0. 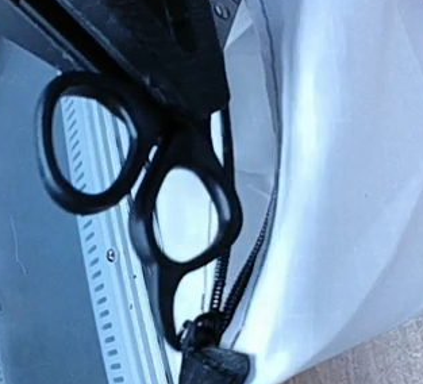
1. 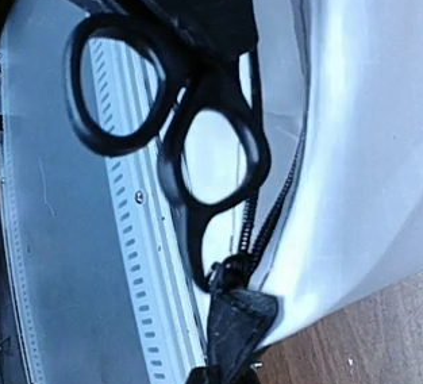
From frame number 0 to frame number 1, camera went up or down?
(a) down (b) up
a

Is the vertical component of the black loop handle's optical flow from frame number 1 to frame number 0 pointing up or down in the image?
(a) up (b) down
b

